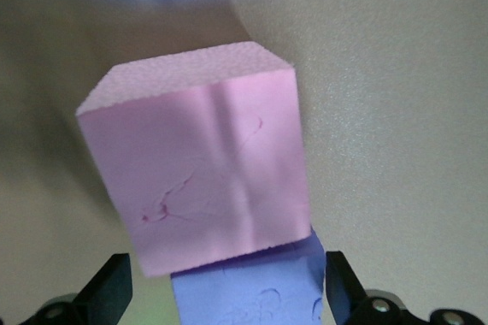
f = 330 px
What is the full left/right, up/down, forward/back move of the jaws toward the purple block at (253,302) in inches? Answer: right by 0.5; down by 0.1; back by 1.4
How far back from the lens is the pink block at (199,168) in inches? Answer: 4.0
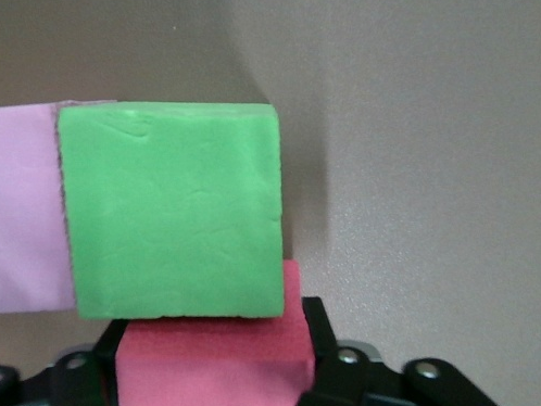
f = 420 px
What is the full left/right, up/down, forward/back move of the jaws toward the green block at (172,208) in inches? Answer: left by 0.4; up by 2.0; back by 1.7
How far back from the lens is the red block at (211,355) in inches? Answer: 4.8
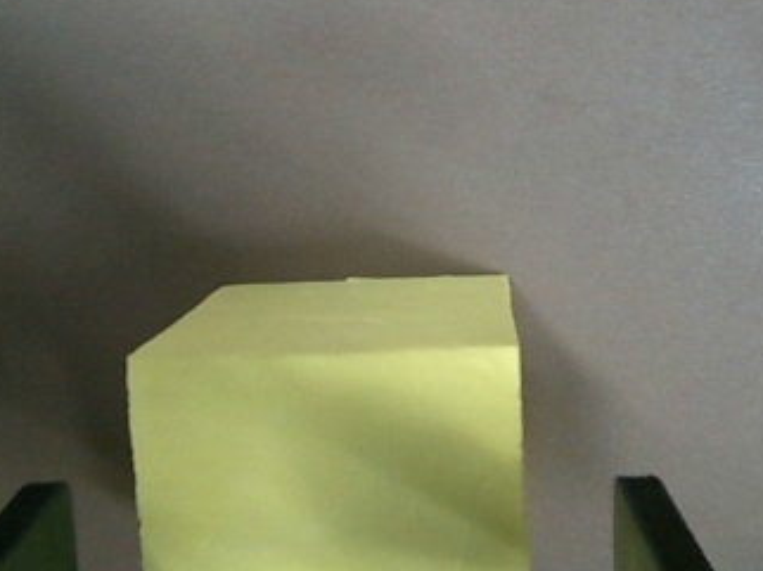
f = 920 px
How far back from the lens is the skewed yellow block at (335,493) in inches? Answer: 5.8
